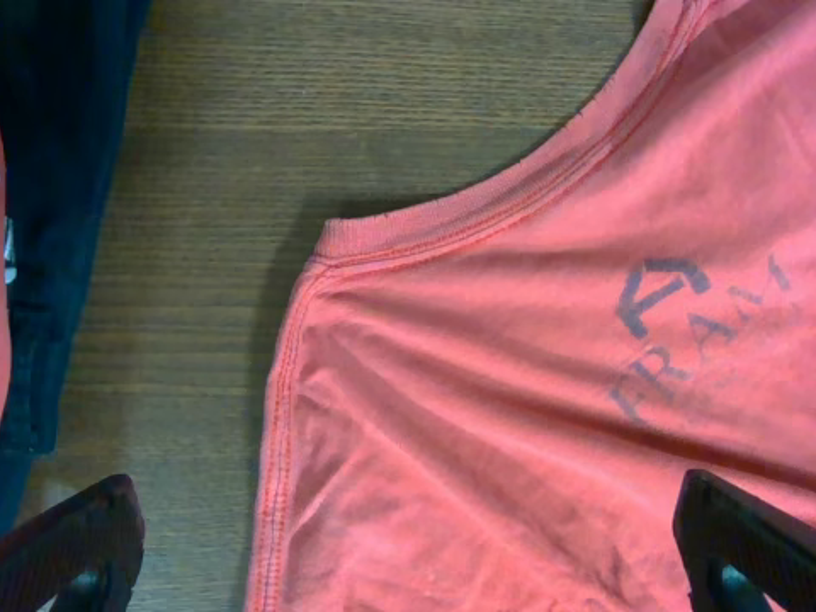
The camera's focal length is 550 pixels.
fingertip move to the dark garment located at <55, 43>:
11 cm left, then 7 cm up, then 12 cm forward
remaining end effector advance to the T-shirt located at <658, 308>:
14 cm
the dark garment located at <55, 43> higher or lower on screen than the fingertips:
higher
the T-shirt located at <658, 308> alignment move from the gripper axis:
10 cm right, then 3 cm down
